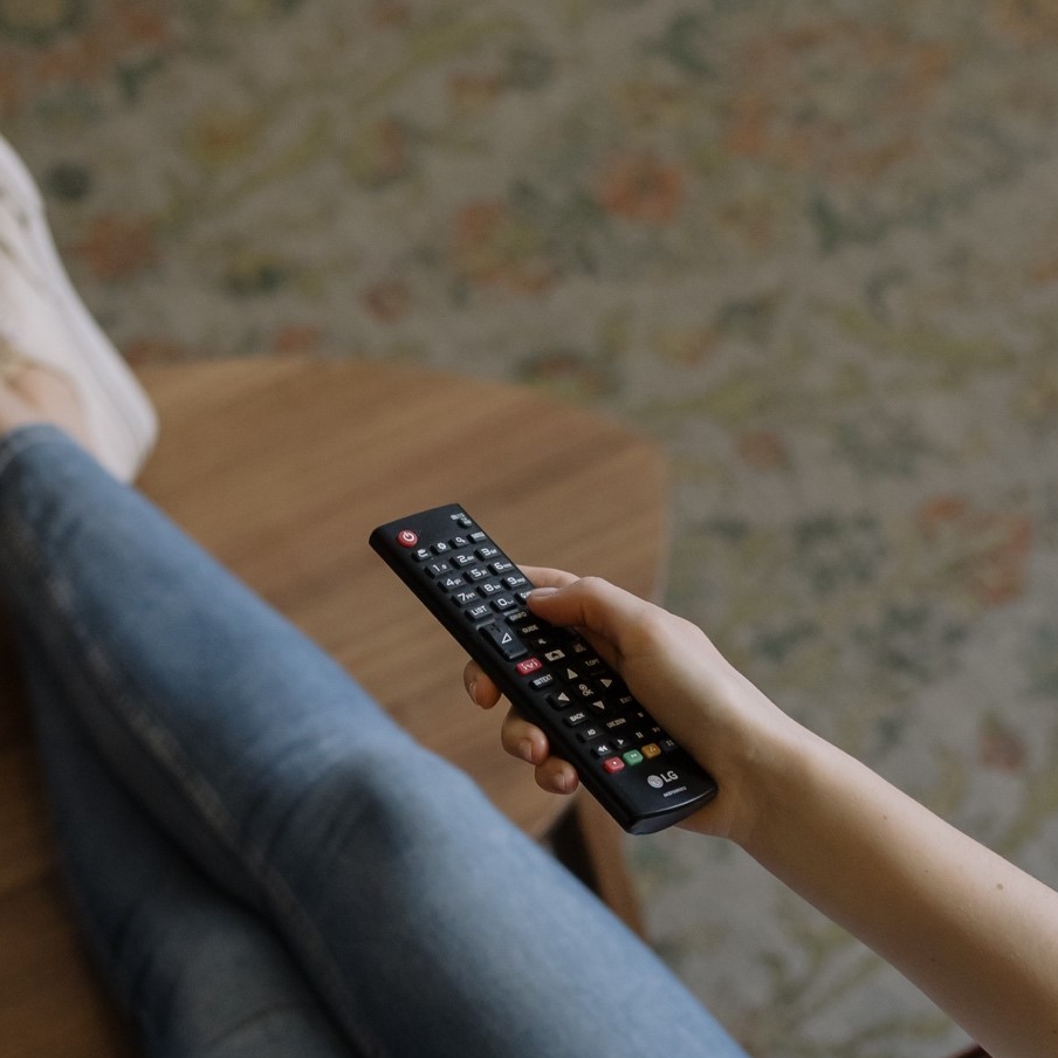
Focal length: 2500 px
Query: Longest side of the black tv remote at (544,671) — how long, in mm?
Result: 147 millimetres
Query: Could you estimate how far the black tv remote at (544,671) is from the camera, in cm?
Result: 89.5 centimetres
